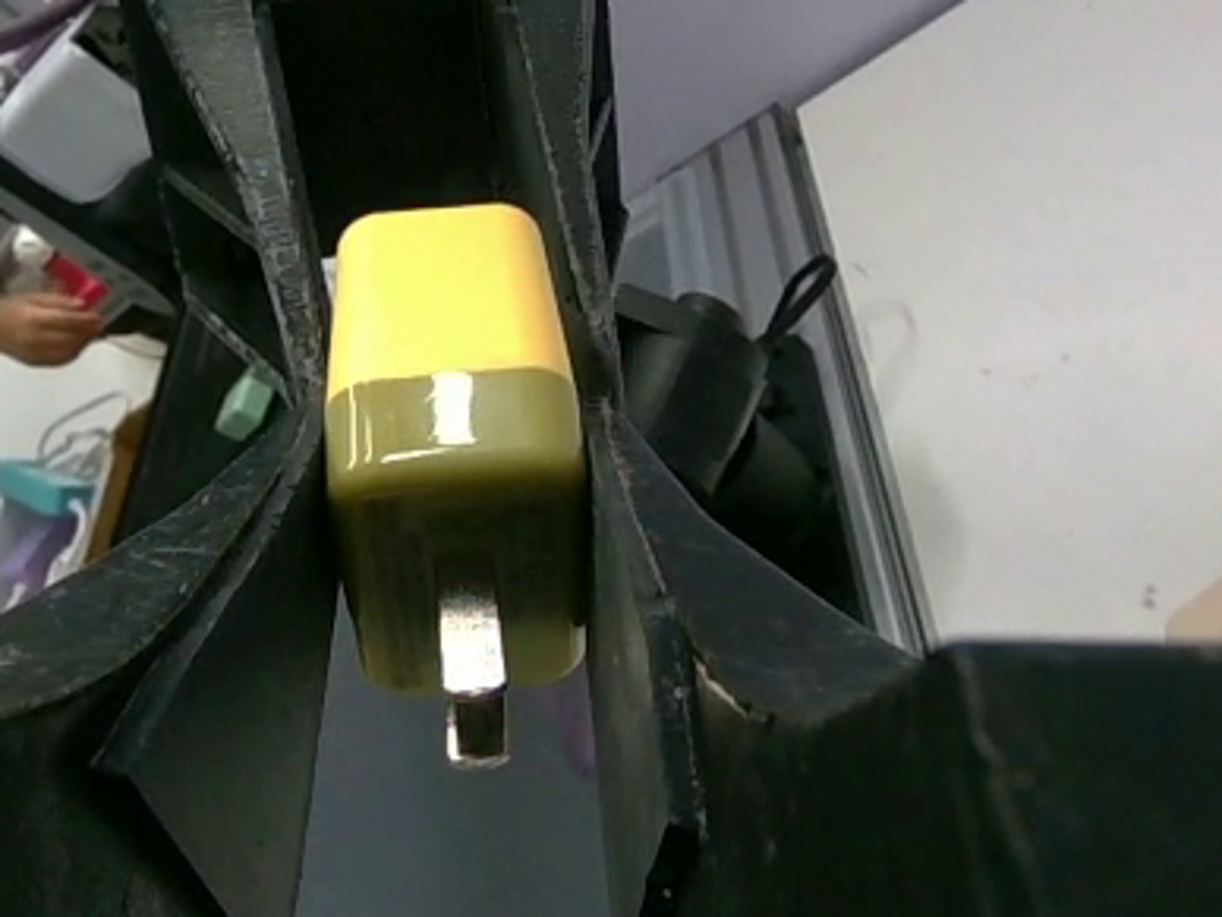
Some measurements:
How wide is the yellow plug where the fingers would close on it? Answer in a sentence.
To fit around the yellow plug, the fingers should spread 2.5 centimeters.
How long is the yellow plug from one end to the other? Answer in a sentence.
Taking its longest dimension, the yellow plug measures about 6.3 centimeters.
Please report the distance between the lens and the yellow plug. Answer in a sentence.
The yellow plug has a depth from the camera of 12.2 centimeters.
What depth would a depth sensor at the camera report for the metal prong seen at (x=470, y=622)? Answer in a sentence.
The metal prong seen at (x=470, y=622) appears at a camera distance of 12.9 centimeters.
Say how far the yellow plug seen at (x=458, y=458) is from the metal prong seen at (x=470, y=622). Answer in a sentence.
The real-world distance between the yellow plug seen at (x=458, y=458) and the metal prong seen at (x=470, y=622) is approximately 2.0 centimeters.
